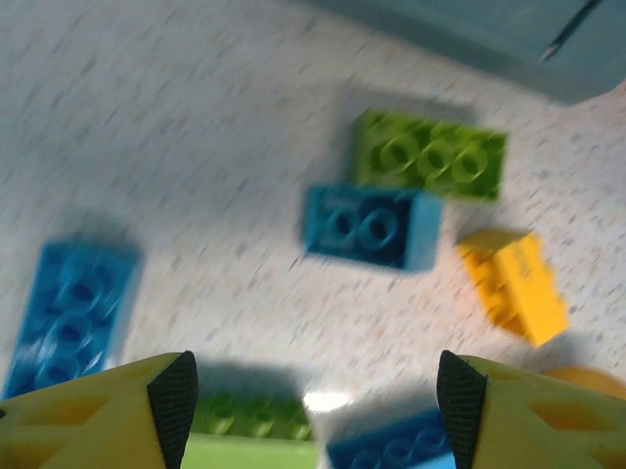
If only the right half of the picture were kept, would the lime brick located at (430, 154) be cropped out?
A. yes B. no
B

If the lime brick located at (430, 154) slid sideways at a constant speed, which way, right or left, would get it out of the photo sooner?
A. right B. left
A

